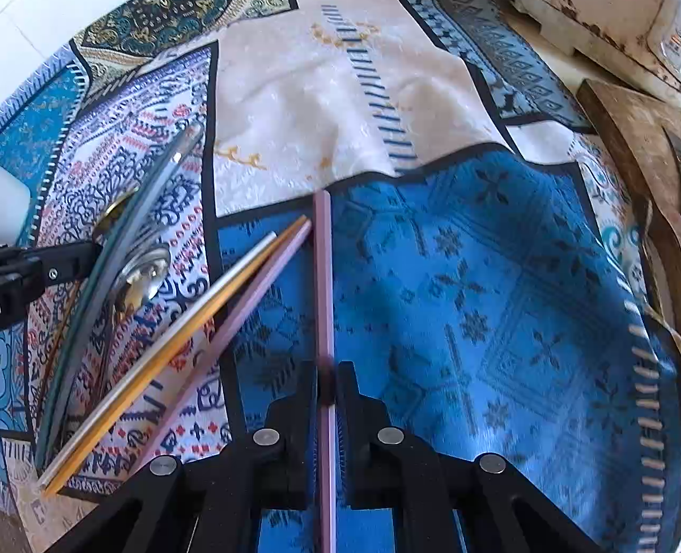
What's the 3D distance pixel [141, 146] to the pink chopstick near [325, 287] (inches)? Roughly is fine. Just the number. 7
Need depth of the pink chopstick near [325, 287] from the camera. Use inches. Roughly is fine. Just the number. 5
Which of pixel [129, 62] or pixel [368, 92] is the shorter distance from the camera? pixel [368, 92]
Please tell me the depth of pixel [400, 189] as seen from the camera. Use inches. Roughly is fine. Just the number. 6
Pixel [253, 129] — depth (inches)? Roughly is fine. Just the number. 7
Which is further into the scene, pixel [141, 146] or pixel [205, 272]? pixel [141, 146]
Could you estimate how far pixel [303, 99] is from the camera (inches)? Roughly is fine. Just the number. 7
